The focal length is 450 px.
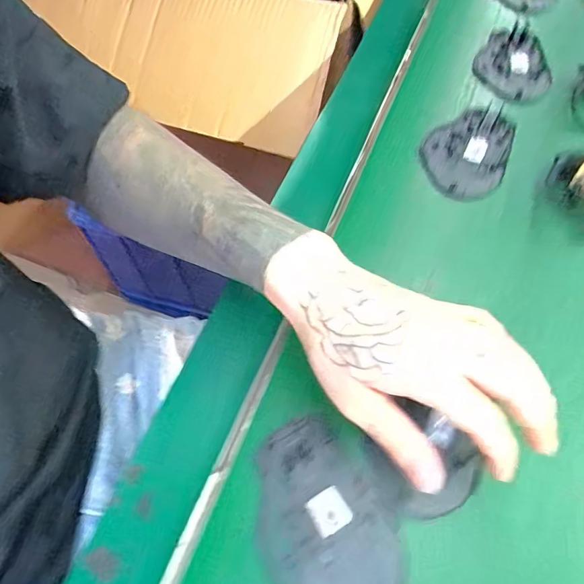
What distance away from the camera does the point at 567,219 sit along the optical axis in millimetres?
394

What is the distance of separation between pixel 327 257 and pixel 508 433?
0.135 m

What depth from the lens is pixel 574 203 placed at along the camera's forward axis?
0.380 m

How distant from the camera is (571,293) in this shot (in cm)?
41.3

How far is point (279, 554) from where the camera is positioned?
0.833ft

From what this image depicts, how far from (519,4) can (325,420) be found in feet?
1.854

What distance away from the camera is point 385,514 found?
26.3 centimetres

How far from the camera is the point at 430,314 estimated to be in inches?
9.90

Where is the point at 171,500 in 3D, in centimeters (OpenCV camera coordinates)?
(-7.1, 12.3, 26.4)

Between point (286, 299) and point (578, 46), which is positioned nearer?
point (286, 299)

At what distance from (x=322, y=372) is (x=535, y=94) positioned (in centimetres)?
38.8

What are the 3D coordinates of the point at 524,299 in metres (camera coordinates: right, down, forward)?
(0.238, 0.008, 0.459)

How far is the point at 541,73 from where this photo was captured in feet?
1.535

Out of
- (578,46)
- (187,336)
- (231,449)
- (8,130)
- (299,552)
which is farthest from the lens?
(578,46)

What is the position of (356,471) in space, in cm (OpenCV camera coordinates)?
(3.9, 10.9, 27.3)

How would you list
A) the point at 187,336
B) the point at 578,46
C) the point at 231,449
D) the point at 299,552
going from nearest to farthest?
the point at 299,552 → the point at 231,449 → the point at 187,336 → the point at 578,46

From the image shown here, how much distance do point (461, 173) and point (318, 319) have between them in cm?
23.9

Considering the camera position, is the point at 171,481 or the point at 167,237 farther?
the point at 167,237

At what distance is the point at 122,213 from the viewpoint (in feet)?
1.002

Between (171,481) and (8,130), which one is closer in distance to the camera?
(8,130)

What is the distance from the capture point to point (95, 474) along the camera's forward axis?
13.98 inches

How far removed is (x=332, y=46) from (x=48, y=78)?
0.408 m
